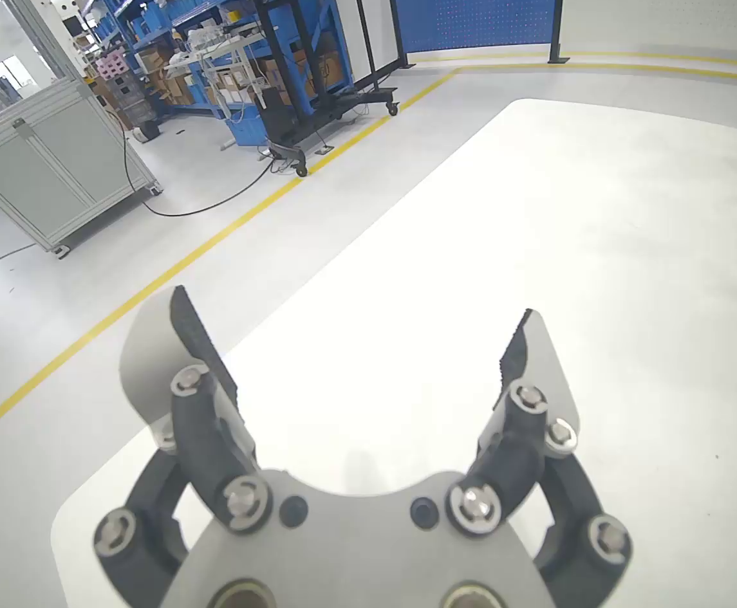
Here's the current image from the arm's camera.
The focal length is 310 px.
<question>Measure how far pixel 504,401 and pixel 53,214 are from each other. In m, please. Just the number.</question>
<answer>3.2</answer>
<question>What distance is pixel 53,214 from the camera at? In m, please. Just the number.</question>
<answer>2.1</answer>
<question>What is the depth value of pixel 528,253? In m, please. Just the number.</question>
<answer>0.4</answer>
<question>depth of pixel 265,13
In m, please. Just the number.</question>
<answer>1.7</answer>
